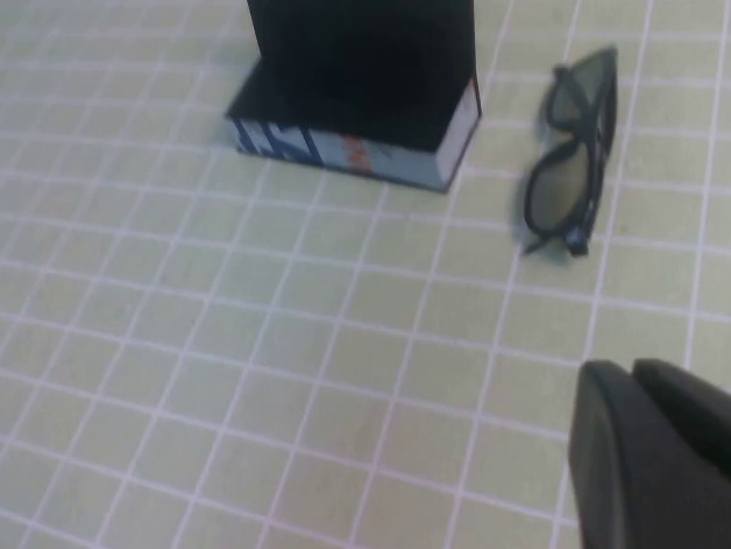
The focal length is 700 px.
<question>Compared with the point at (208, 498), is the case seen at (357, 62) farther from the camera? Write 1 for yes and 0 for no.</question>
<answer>1</answer>
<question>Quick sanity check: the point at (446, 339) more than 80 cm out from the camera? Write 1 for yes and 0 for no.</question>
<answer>0</answer>
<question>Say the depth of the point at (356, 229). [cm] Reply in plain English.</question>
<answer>From where the picture was taken, the point at (356, 229) is about 47 cm away.</answer>
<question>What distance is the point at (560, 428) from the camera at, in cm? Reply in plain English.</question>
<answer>The point at (560, 428) appears at a camera distance of 37 cm.</answer>
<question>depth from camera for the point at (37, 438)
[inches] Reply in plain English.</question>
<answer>The estimated depth of the point at (37, 438) from the camera is 18 in.</answer>
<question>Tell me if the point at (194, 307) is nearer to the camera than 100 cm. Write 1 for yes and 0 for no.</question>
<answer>1</answer>
